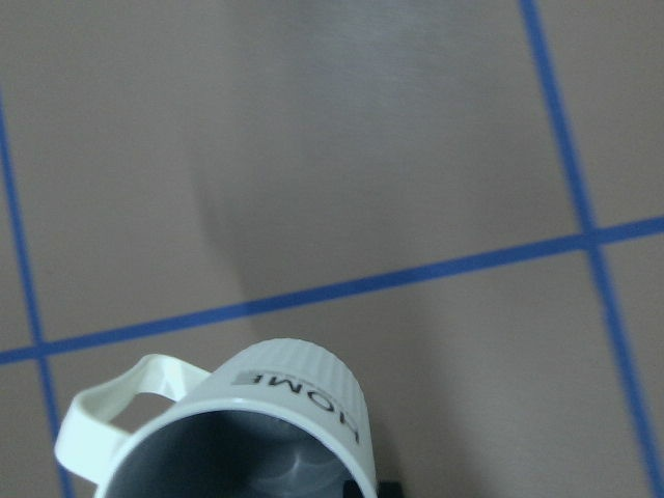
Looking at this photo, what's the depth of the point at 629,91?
The point at 629,91 lies at roughly 11.5 in from the camera.
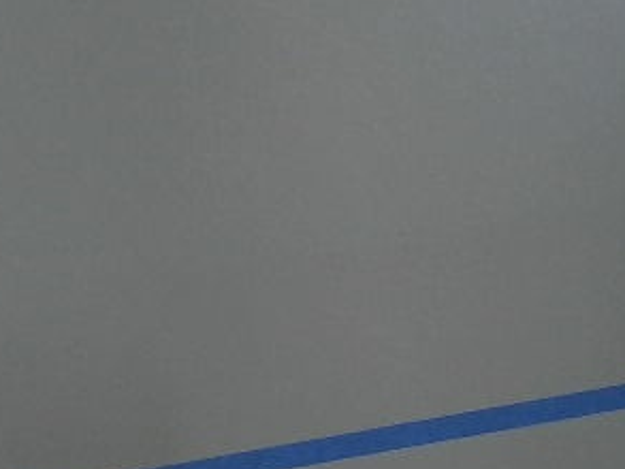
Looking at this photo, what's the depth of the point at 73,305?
The point at 73,305 lies at roughly 15.7 in from the camera.
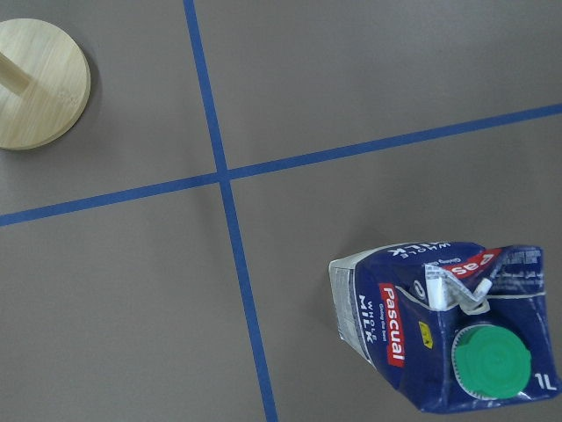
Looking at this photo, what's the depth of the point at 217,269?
The point at 217,269 lies at roughly 14.7 in from the camera.
